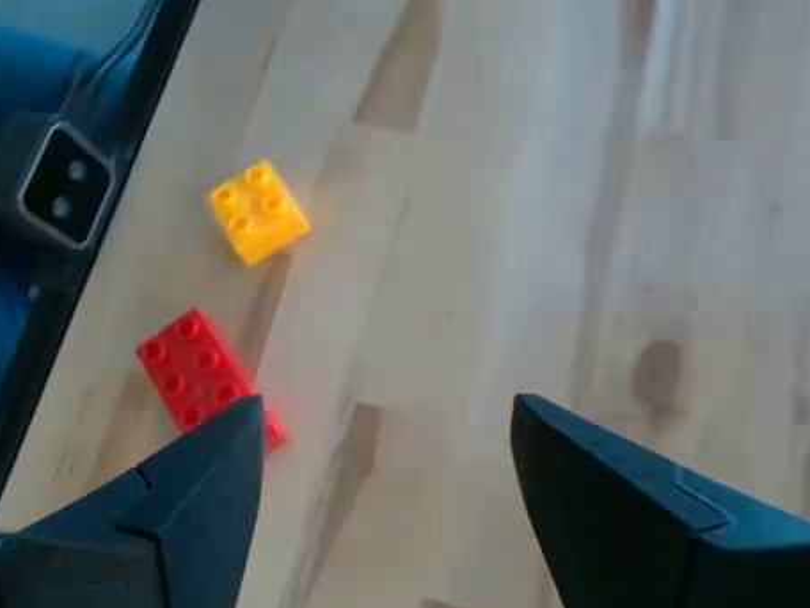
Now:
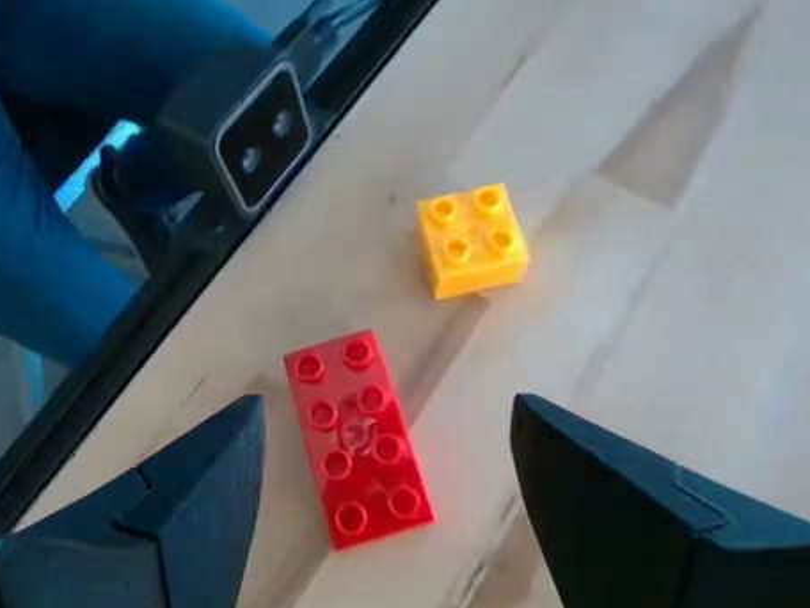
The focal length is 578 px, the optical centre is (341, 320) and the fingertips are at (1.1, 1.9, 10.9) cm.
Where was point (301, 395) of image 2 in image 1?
[154, 374]
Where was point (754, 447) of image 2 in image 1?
[507, 325]
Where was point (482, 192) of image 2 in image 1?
[251, 172]
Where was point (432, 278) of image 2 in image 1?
[236, 251]
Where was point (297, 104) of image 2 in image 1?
[84, 151]
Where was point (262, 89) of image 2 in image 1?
[44, 150]
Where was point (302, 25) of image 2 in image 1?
[69, 85]
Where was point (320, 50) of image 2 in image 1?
[95, 99]
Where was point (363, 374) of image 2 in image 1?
[197, 343]
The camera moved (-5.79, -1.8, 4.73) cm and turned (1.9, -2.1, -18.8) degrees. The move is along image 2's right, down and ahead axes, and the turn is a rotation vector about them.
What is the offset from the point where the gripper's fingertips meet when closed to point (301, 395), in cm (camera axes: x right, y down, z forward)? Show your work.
Same point in image 1: (154, 374)
Lens distortion: small
Corrected for the turn = (154, 374) rotated by (-1.9, 2.1, 18.8) degrees = (166, 333)
Disparity in x = 166 - 301 = -135 px
Pixels from centre = 166 - 341 = -175 px
Depth = (focal length * move right - pixels from centre * move ahead) / disparity = (578 * (-5.79) - (-175) * 4.73) / (-135) = (-3346.62 - (-827.75)) / (-135) = -2518.87 / (-135) = 18.7 cm
Right of the camera = (x - centre x) * depth / focal length = (301 - 341) * 18.7 / 578 = -1.3 cm
Down from the camera = (y - centre y) * depth / focal length = (395 - 320) * 18.7 / 578 = 2.4 cm
From the fingertips = (right, down, depth) - fingertips = (-1.3, 2.4, 18.7) - (1.1, 1.9, 10.9) = (-2.4, 0.5, 7.8) cm
Is that point where the fingertips would close? no
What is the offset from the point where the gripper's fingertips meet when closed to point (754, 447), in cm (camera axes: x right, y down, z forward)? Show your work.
Same point in image 1: (507, 325)
Lens distortion: small
Corrected for the turn = (507, 325) rotated by (-1.9, 2.1, 18.8) degrees = (516, 401)
Disparity in x = 516 - 754 = -238 px
Pixels from centre = 516 - 341 = 175 px
Depth = (focal length * move right - pixels from centre * move ahead) / disparity = (578 * (-5.79) - 175 * 4.73) / (-238) = (-3346.62 - 827.75) / (-238) = -4174.37 / (-238) = 17.5 cm
Right of the camera = (x - centre x) * depth / focal length = (754 - 341) * 17.5 / 578 = 12.5 cm
Down from the camera = (y - centre y) * depth / focal length = (447 - 320) * 17.5 / 578 = 3.8 cm
From the fingertips = (right, down, depth) - fingertips = (12.5, 3.8, 17.5) - (1.1, 1.9, 10.9) = (11.4, 1.9, 6.6) cm
Is that point where the fingertips would close? no
